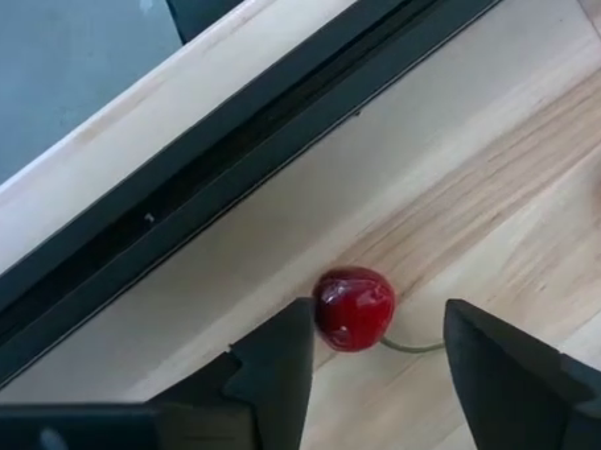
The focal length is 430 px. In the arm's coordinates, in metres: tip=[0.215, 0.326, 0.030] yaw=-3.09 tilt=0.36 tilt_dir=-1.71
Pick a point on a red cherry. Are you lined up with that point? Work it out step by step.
Red cherry: at (354, 296)
Where the gripper would land: (379, 314)
Offset right in the image ≈ -0.007 m
Offset up in the image ≈ 0.005 m
Image right, in the arm's axes = (cos(yaw), sin(yaw)) = (cos(-3.09), sin(-3.09)) = (-0.999, -0.052)
Image up, in the arm's axes = (-sin(yaw), cos(yaw)) = (0.052, -0.999)
Move = offset right × image right + offset up × image up = -0.007 × (-0.999, -0.052) + 0.005 × (0.052, -0.999) = (0.007, -0.005) m
Target = tip + move = (0.215, 0.326) + (0.007, -0.005) = (0.222, 0.321) m
Length of the move = √(0.007² + (-0.005)²) = 0.009 m
Lined up (within 0.02 m)? 0.009 < 0.02, so yes
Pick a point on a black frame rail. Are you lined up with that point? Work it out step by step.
Black frame rail: at (87, 264)
Where the gripper would land: (379, 314)
Offset right in the image ≈ -0.072 m
Offset up in the image ≈ 0.014 m
Image right, in the arm's axes = (cos(yaw), sin(yaw)) = (cos(-3.09), sin(-3.09)) = (-0.999, -0.052)
Image up, in the arm's axes = (-sin(yaw), cos(yaw)) = (0.052, -0.999)
Move = offset right × image right + offset up × image up = -0.072 × (-0.999, -0.052) + 0.014 × (0.052, -0.999) = (0.073, -0.010) m
Target = tip + move = (0.215, 0.326) + (0.073, -0.010) = (0.288, 0.316) m
Length of the move = √(0.073² + (-0.010)²) = 0.074 m
Lined up (within 0.02 m)? 0.074 ≥ 0.02, so no
